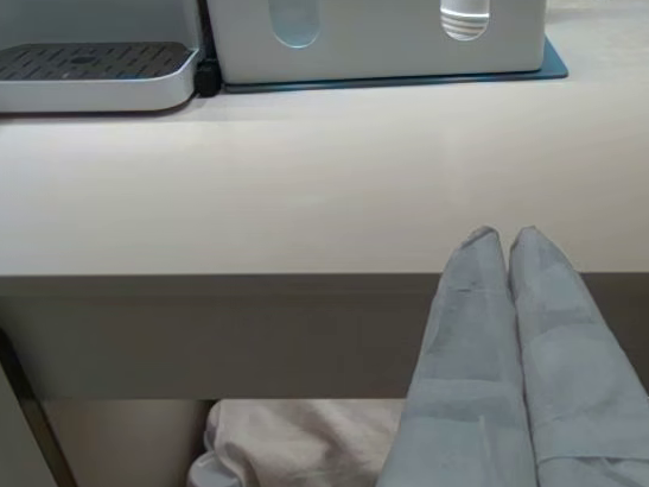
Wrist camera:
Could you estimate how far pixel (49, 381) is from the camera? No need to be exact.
52 centimeters
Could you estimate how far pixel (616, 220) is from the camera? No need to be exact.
46 centimeters
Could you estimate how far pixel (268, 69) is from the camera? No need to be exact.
67 centimeters
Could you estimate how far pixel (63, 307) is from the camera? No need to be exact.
48 centimeters
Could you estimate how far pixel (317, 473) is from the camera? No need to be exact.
73 centimeters
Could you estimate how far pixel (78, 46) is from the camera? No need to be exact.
72 centimeters
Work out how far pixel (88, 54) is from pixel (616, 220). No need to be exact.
47 centimeters
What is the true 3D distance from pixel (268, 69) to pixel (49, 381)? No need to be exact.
31 centimeters
